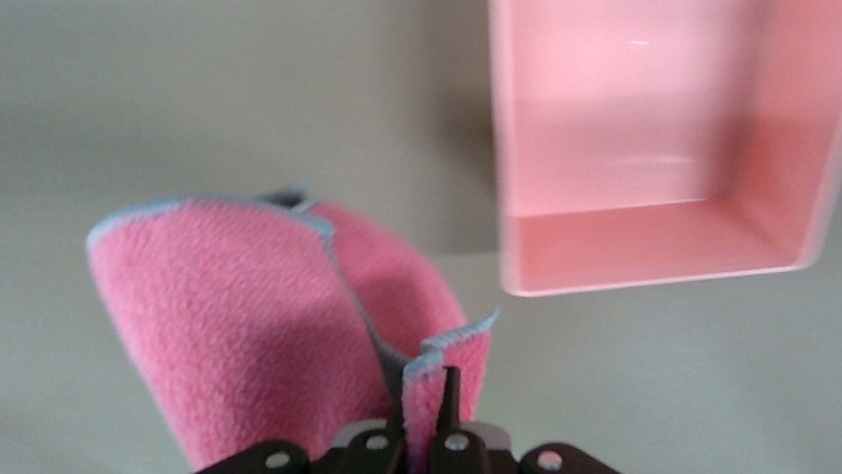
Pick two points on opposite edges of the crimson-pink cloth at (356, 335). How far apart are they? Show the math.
Real span ≈ 10.1 cm
Opposite edges: (117, 330), (488, 338)
Apparent span = sqrt((488 - 117)^2 + (338 - 330)^2) = 371 px
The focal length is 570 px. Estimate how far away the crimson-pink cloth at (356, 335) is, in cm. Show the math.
Distance from the camera = focal length * real span / apparent span = 570 * 10.1 / 371 = 15.5 cm
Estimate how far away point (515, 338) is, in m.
0.594
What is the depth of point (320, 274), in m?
0.160
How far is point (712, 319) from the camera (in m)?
0.602
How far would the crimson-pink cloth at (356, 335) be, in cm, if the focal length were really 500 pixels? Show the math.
Distance from the camera = focal length * real span / apparent span = 500 * 10.1 / 371 = 13.6 cm
